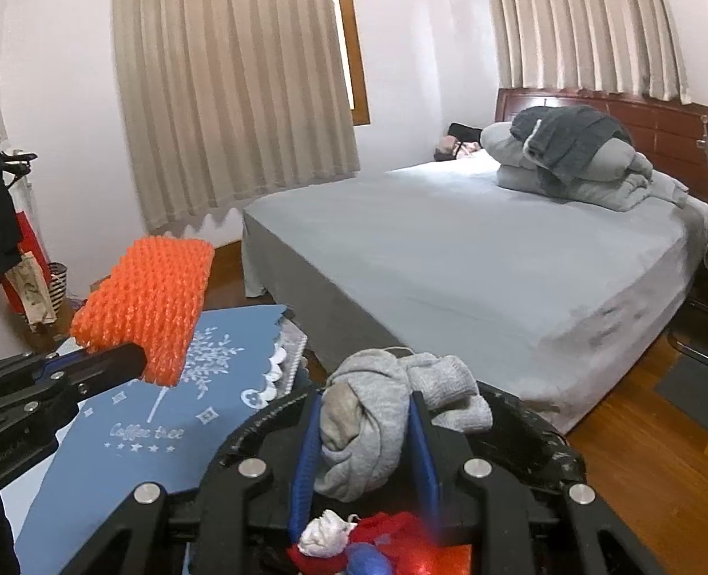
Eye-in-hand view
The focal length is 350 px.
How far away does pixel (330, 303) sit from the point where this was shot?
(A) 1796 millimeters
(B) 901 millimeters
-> B
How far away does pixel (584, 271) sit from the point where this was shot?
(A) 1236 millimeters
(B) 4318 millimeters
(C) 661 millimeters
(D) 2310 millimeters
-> C
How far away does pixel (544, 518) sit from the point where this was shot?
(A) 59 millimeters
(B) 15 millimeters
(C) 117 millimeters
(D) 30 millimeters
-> A
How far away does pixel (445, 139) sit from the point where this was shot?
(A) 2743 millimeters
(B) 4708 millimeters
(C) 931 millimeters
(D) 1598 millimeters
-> A
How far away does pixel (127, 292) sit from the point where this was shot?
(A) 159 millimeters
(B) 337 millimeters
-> A
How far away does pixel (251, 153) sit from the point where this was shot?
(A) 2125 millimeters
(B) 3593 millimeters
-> A
